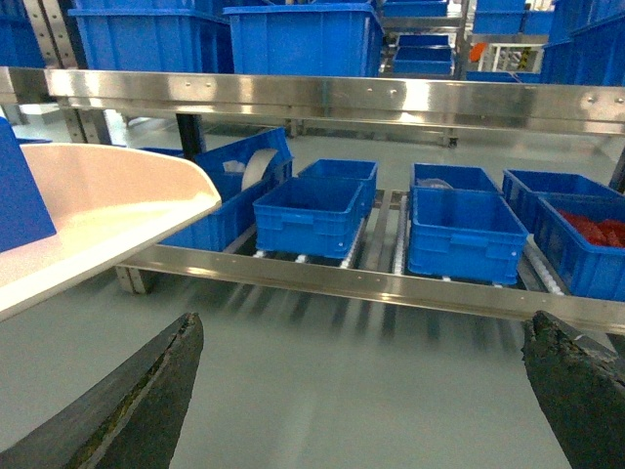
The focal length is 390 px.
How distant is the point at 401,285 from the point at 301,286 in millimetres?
310

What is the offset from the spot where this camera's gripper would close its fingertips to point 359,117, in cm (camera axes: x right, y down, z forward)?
(8.7, -31.7, 82.8)

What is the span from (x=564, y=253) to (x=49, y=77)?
157.8cm

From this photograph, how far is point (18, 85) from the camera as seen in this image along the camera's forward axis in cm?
112.8

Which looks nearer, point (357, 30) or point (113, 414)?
point (113, 414)

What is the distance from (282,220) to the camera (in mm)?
1254

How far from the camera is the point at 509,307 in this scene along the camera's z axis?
114.3 centimetres

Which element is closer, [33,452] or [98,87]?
[33,452]

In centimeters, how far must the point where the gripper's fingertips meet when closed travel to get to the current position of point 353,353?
131.5

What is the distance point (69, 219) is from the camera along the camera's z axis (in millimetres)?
291

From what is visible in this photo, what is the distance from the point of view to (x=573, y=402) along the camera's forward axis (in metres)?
0.079

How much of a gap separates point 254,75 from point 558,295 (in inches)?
39.93

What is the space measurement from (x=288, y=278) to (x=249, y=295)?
449mm

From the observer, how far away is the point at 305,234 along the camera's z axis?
1.262 metres

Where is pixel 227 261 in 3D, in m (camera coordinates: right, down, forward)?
(-0.295, 0.064, 1.254)

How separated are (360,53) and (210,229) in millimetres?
673

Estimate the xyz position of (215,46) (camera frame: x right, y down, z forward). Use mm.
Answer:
(-293, -550, 1098)

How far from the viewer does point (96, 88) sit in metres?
1.058

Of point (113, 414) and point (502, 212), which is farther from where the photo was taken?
point (502, 212)

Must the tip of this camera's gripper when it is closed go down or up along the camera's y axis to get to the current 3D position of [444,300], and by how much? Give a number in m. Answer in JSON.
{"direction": "down", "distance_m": 0.155}

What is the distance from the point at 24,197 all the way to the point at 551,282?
1.296 m

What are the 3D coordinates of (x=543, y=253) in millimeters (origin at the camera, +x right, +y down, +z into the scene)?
(781, 43, 1355)

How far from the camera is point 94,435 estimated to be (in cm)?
6.3

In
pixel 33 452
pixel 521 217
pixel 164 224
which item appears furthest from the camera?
pixel 521 217

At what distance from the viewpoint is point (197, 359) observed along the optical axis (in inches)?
3.90

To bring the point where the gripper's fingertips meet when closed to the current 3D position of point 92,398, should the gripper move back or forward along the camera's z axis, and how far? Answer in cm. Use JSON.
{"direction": "back", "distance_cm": 3.2}

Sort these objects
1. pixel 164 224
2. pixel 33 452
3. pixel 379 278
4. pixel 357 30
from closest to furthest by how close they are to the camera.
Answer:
pixel 33 452
pixel 164 224
pixel 357 30
pixel 379 278
